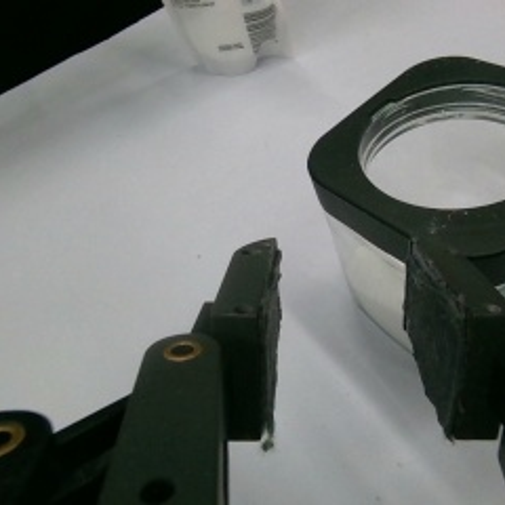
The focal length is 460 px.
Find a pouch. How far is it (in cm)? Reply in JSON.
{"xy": [224, 32], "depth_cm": 33.1}
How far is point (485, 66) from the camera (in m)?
0.151
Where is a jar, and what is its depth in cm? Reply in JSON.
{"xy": [461, 135], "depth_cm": 16.2}
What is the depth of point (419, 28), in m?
0.333
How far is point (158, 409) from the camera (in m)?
0.059
